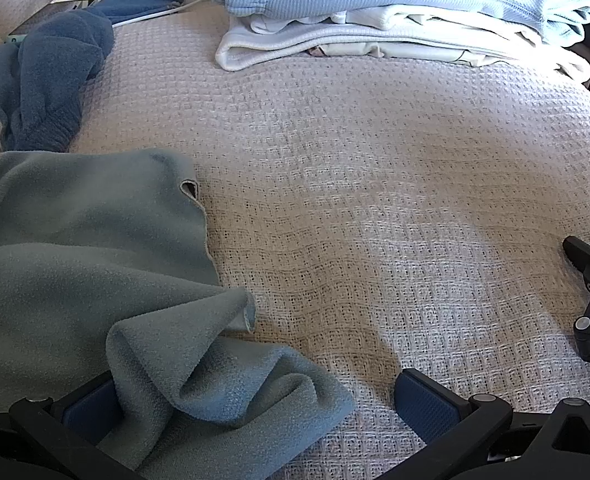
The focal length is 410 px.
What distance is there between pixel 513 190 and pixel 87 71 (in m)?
0.271

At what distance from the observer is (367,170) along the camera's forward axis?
207mm

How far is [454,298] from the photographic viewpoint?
161mm

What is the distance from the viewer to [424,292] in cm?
16.3

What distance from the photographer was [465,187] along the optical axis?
7.94 inches

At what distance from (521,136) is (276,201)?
16.4cm

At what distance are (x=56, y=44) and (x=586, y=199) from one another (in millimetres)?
361

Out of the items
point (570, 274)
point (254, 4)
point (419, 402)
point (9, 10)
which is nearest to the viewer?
point (419, 402)

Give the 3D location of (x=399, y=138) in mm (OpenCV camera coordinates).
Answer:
(58, -57, 221)

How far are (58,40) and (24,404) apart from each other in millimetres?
273

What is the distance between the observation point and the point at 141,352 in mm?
117

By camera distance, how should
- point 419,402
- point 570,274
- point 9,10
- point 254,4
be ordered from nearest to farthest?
point 419,402
point 570,274
point 254,4
point 9,10

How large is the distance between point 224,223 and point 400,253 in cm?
7.9

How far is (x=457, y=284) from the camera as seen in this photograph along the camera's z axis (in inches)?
6.51

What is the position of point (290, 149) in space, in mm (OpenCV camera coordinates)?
(-2, -48, 218)

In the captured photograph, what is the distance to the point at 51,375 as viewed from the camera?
119mm

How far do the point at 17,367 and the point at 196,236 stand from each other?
88 mm

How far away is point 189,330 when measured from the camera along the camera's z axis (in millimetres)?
126

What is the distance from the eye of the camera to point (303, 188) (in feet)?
0.655

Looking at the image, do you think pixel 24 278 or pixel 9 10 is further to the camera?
pixel 9 10

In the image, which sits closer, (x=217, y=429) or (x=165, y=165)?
(x=217, y=429)

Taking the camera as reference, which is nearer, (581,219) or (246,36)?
(581,219)

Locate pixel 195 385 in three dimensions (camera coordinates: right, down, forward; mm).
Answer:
(-30, 44, 118)
